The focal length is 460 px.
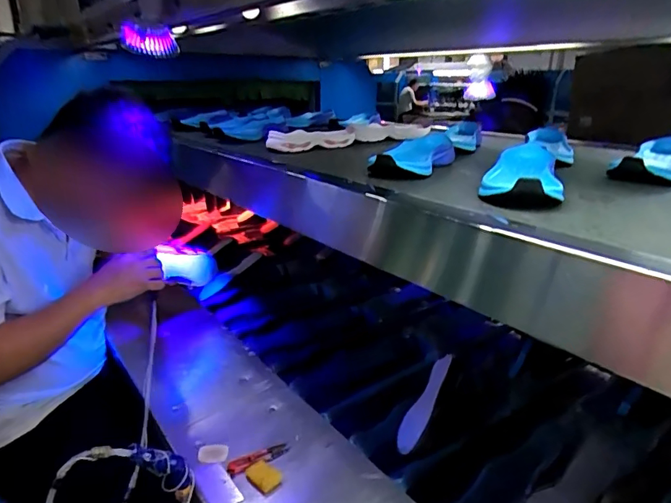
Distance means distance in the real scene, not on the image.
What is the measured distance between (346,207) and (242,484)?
17.27 inches

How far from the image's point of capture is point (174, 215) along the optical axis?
125.4 centimetres

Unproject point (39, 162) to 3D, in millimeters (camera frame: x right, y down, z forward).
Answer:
(-636, -191, 970)

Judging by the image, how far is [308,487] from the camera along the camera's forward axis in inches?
27.07

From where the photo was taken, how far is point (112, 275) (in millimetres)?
893

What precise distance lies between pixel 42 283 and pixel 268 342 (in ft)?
1.691

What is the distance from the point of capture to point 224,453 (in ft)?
2.443

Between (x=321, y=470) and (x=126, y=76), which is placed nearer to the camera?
(x=321, y=470)

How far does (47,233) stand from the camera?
89.8 centimetres

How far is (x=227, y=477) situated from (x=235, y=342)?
39.3cm

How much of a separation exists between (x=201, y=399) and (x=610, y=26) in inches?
59.83

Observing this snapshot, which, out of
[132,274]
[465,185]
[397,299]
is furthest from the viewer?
[397,299]

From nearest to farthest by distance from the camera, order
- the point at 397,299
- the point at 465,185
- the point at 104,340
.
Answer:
the point at 465,185 < the point at 104,340 < the point at 397,299

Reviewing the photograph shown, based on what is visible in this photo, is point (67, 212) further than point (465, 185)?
Yes

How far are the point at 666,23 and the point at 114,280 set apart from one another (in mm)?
1662

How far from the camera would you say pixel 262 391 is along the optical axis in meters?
0.884

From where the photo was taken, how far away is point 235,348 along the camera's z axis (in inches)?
40.91

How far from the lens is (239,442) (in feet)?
2.523

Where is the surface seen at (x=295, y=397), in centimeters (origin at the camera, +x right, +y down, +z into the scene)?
(-7.6, 27.3, 86.7)

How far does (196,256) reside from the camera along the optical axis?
1107 millimetres

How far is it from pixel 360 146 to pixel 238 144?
29.9cm

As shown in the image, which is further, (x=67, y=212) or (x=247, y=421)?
(x=67, y=212)

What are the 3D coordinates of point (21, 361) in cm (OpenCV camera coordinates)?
(-54.5, 19.1, 78.1)
